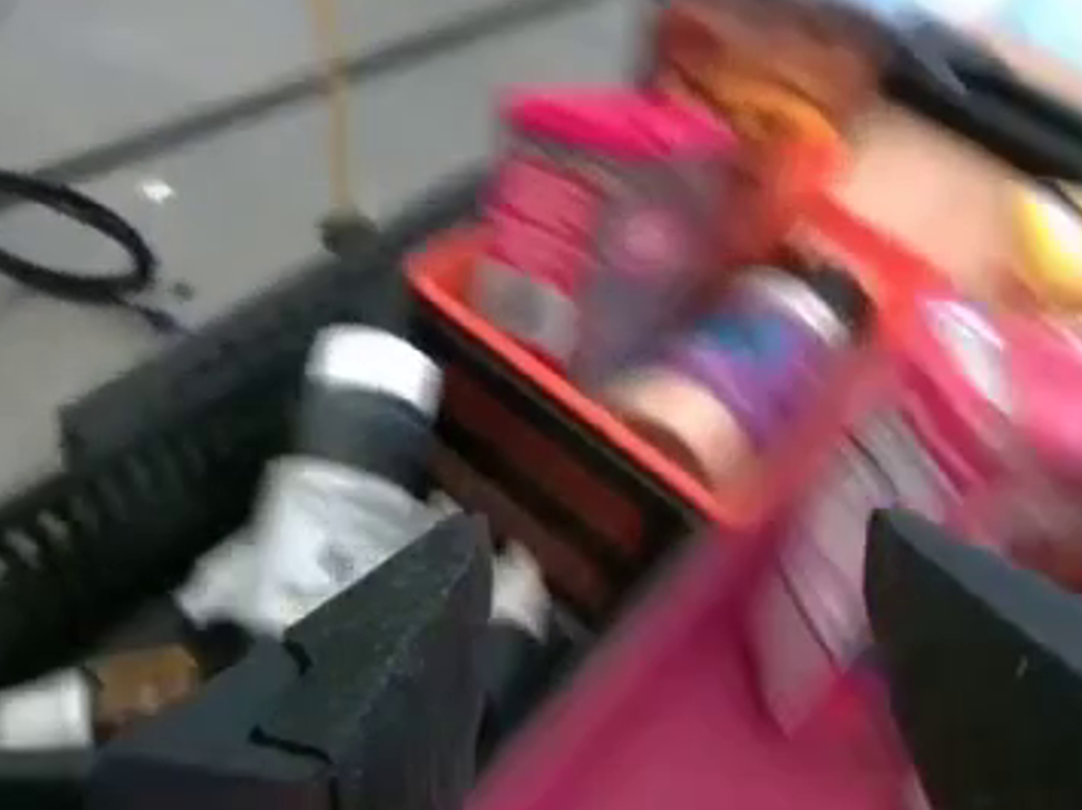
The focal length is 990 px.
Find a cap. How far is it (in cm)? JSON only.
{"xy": [361, 357], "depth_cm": 23.5}
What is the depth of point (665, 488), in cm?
24.0
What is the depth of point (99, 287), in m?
1.37
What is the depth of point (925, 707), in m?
0.09
